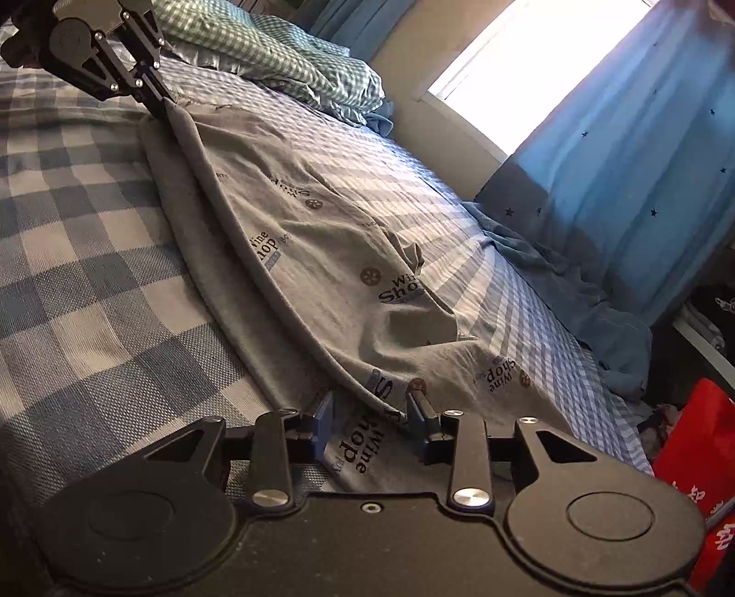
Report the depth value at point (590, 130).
1057 mm
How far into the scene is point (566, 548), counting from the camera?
40 mm
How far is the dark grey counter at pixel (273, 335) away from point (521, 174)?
No dark grey counter in view
